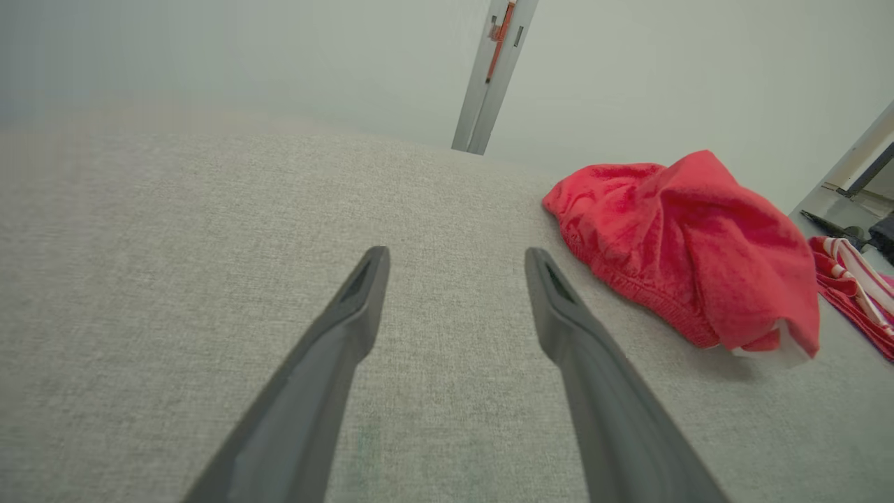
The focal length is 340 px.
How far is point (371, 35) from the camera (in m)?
0.599
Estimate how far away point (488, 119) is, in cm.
71.6
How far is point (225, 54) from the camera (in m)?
0.594
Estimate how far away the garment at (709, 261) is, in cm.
25.1
